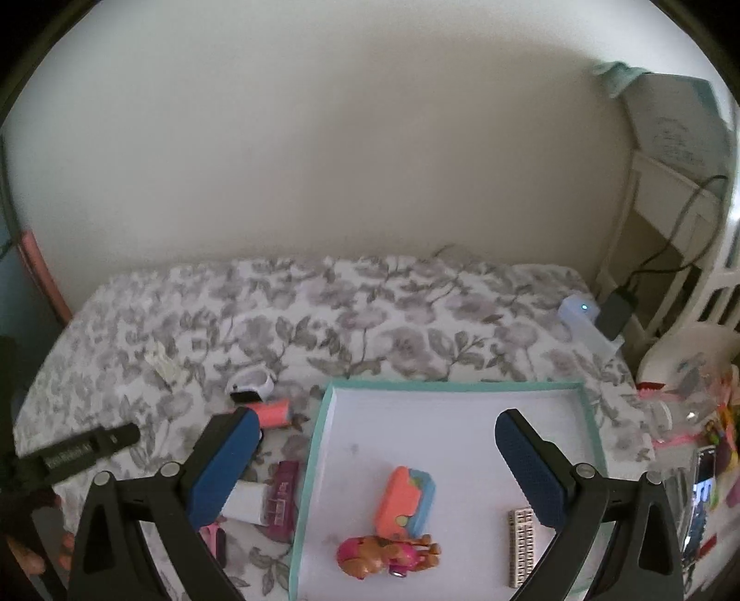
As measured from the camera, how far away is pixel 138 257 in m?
0.590

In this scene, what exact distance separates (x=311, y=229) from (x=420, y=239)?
210mm

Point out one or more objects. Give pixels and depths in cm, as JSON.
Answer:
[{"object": "purple tube", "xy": [282, 497], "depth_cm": 22.6}, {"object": "orange-blue toy", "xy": [406, 499], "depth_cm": 21.1}, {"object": "patterned bar", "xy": [520, 546], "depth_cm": 16.9}, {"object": "black adapter", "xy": [614, 317], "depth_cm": 28.4}, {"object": "teal-rimmed white tray", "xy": [319, 444], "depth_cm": 25.5}]

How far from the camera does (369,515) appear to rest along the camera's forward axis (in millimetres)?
220

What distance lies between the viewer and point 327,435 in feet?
0.910

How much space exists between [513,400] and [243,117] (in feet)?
2.002

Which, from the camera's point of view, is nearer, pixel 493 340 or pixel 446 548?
pixel 446 548

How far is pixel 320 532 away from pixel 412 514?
8.7 cm

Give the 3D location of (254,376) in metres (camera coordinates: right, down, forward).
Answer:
(-0.148, 0.062, 0.324)

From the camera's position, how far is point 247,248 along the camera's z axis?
0.557 metres

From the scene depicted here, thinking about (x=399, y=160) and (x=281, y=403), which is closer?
(x=281, y=403)

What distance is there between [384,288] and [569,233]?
39.5 centimetres

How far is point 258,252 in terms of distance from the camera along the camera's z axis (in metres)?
0.562

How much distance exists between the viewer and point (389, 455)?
0.261m

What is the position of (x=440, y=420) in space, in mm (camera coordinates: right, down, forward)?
(69, 99, 284)

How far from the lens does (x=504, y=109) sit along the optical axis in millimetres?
324

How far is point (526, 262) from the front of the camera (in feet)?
1.677

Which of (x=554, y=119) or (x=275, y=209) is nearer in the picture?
(x=554, y=119)
